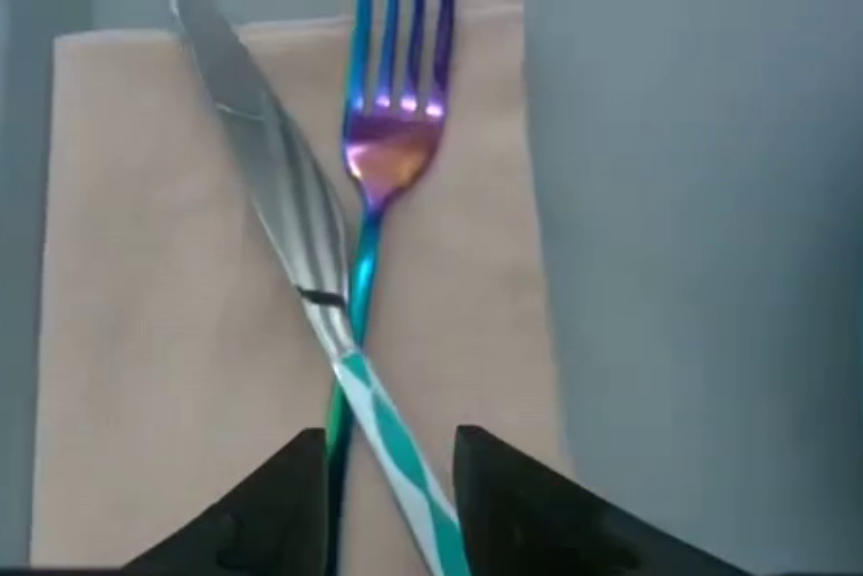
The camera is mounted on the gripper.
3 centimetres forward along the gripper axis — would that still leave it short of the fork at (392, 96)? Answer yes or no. yes
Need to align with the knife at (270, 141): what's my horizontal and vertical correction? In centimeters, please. 2.7 left, 5.2 up
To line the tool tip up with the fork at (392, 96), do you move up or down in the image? up
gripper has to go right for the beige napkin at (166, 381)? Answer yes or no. no
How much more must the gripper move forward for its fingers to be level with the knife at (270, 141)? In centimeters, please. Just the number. 5.9
